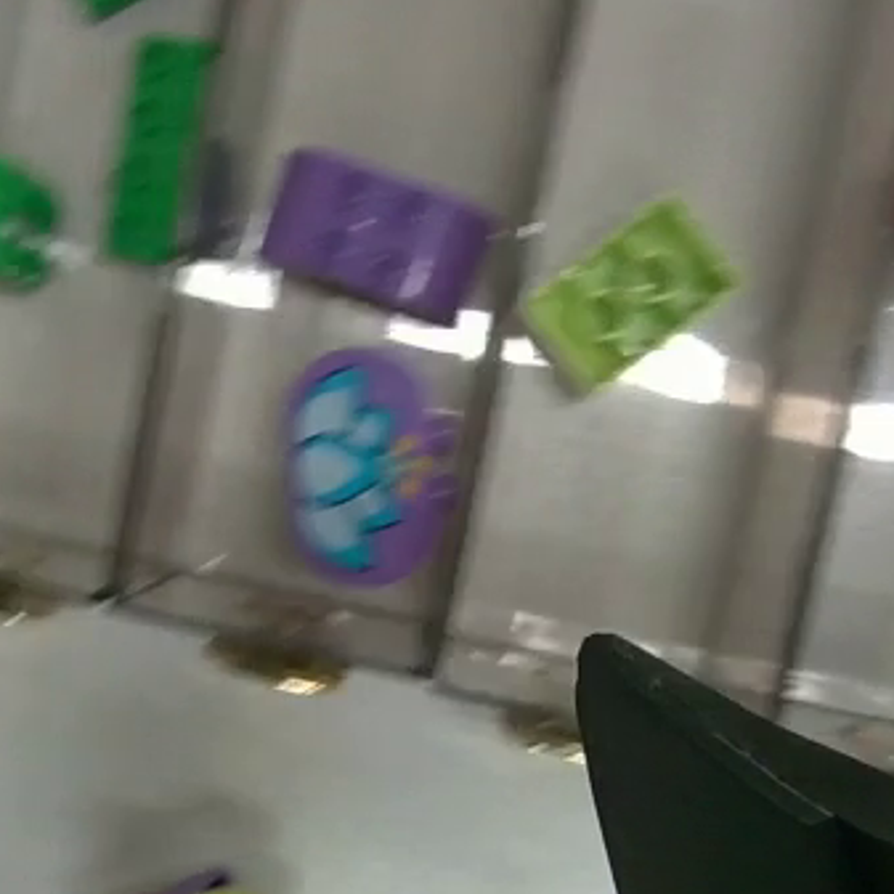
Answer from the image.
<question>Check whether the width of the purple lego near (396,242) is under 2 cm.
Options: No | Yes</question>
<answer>No</answer>
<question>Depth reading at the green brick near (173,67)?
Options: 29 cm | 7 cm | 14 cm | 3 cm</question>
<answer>29 cm</answer>
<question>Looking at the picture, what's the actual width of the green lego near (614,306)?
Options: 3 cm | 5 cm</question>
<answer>3 cm</answer>
